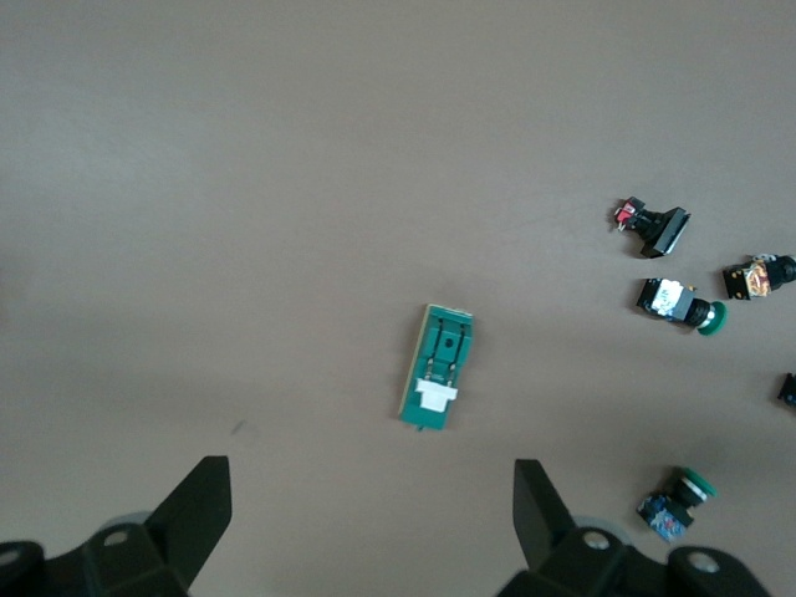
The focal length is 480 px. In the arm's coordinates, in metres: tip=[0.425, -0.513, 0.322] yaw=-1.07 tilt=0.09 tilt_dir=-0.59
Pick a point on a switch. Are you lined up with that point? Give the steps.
Switch: pixel (438, 365)
Spot straight below the gripper: (366, 349)
Offset right in the image ≈ 0.069 m
Offset up in the image ≈ -0.012 m
Image right, in the arm's axes = (cos(yaw), sin(yaw)) = (cos(-1.07), sin(-1.07)) = (0.480, -0.877)
Image up, in the arm's axes = (-sin(yaw), cos(yaw)) = (0.877, 0.480)
Move = offset right × image right + offset up × image up = 0.069 × (0.480, -0.877) + (-0.012) × (0.877, 0.480) = (0.023, -0.066) m
New position = tip + move = (0.425, -0.513) + (0.023, -0.066) = (0.448, -0.579) m
Distance to move = √(0.023² + (-0.066)²) = 0.070 m
Lined up (within 0.02 m)? 0.070 ≥ 0.02, so no
